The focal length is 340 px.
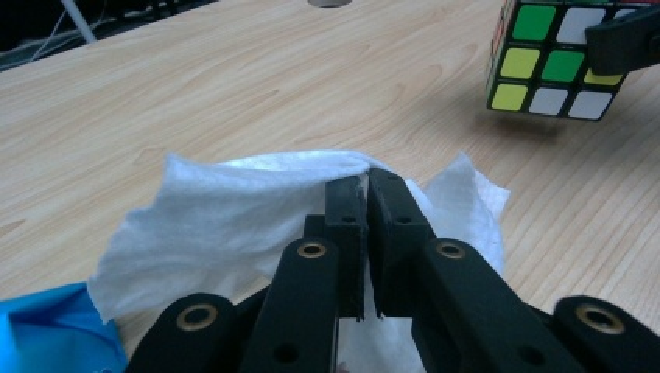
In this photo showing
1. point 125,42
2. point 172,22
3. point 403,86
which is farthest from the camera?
point 172,22

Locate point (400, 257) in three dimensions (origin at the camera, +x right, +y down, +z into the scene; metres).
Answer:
(0.016, 0.016, 0.077)

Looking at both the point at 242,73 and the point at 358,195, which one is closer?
the point at 358,195

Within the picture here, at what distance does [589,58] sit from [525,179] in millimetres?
68

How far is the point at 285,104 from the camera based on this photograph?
24.8 cm

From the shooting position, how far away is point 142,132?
9.22 inches

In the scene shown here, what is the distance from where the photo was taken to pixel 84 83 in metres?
0.28

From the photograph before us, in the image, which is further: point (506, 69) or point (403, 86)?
point (403, 86)

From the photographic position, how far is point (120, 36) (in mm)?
331

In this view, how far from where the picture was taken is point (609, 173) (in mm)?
194

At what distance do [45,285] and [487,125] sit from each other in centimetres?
26.7

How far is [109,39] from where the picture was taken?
12.89 inches

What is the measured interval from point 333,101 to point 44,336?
202mm

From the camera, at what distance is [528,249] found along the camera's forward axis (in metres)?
0.17

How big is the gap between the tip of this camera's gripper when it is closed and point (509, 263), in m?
0.09

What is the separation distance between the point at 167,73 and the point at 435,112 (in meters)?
0.22

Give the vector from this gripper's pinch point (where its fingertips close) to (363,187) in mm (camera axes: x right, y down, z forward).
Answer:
(1, -7, -3)

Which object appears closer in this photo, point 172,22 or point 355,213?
point 355,213

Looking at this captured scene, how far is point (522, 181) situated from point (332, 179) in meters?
0.14

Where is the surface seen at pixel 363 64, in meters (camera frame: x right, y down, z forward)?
(0.028, -0.101, 0.278)

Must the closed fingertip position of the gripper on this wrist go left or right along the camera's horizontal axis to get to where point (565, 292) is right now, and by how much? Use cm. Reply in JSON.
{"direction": "right", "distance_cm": 9.6}

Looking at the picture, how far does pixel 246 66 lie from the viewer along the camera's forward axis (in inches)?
11.22

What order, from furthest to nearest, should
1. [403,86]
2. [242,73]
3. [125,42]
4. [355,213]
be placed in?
1. [125,42]
2. [242,73]
3. [403,86]
4. [355,213]

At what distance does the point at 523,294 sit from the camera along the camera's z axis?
0.496ft

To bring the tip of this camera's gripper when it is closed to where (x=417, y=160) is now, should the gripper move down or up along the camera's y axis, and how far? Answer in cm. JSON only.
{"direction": "up", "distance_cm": 2.3}

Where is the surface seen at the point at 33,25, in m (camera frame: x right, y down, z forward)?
(-1.325, -0.722, 1.502)

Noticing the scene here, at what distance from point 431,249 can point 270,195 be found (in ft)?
0.21
